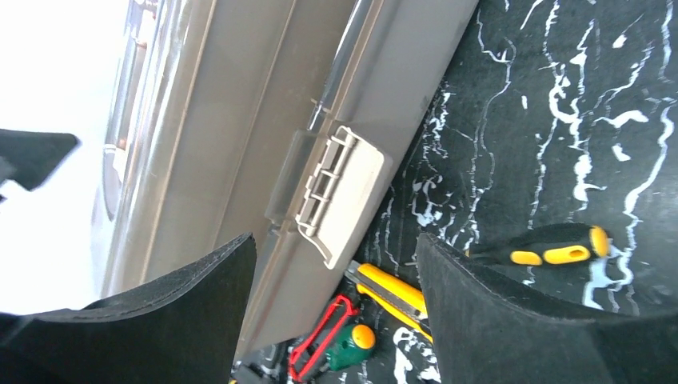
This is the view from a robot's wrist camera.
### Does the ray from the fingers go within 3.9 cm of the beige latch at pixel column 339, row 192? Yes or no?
No.

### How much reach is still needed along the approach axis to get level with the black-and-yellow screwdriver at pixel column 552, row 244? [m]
That'd be 0.025 m.

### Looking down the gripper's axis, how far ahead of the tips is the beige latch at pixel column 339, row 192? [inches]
3.2 in forward.

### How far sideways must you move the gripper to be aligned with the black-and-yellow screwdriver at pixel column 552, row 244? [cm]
That's 12.8 cm to the right.

